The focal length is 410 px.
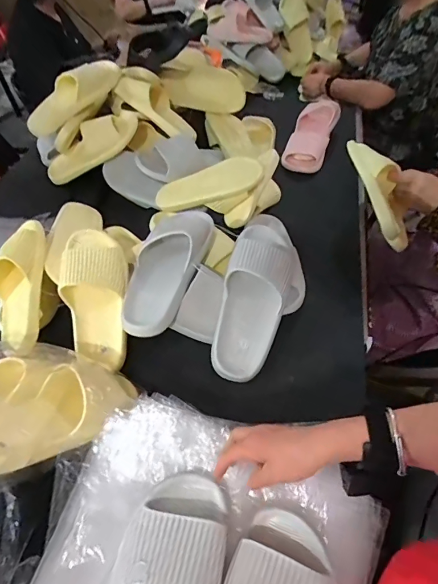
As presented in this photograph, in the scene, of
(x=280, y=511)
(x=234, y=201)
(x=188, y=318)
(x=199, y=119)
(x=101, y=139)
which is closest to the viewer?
(x=280, y=511)

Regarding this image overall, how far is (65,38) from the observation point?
68.17 inches

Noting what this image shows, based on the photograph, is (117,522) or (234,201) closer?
(117,522)

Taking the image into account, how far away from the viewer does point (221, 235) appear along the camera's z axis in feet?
2.739

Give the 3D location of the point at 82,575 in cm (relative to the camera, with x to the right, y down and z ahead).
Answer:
(-13.7, 28.5, 41.2)

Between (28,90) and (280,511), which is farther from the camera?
(28,90)

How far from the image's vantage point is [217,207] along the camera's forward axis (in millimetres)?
892

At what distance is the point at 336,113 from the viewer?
1.141 metres

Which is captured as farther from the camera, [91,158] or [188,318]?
[91,158]

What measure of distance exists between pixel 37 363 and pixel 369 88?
1.255 m

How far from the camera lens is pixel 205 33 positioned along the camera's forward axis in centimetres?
190.4

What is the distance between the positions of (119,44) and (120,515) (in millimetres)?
1989

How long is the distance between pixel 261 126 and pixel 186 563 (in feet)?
3.567

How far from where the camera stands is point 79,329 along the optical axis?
66.7 centimetres

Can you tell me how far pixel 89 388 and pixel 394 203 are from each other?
0.706 meters

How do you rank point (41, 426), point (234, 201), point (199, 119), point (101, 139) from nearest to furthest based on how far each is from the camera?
point (41, 426)
point (234, 201)
point (101, 139)
point (199, 119)

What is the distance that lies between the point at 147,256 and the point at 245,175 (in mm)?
291

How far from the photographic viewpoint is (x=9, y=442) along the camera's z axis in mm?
480

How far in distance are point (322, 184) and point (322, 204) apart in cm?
5.3

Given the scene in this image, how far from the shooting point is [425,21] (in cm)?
112.7

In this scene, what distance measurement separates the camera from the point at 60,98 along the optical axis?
934mm

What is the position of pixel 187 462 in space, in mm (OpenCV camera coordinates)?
(-38, 206, 492)

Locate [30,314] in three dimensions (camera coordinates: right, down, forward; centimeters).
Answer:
(-30.8, 3.6, 66.4)
